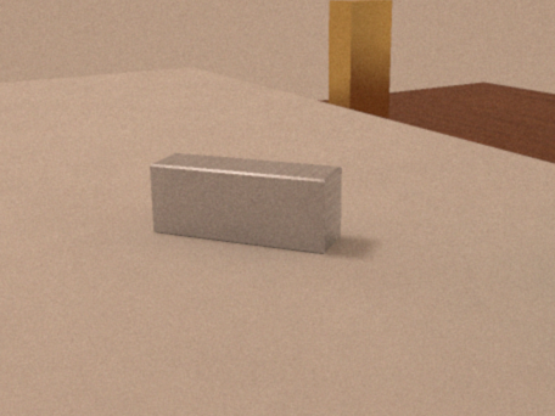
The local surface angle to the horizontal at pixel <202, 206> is 90°.
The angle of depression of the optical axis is 18°.
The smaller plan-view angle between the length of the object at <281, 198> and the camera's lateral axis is 21°.
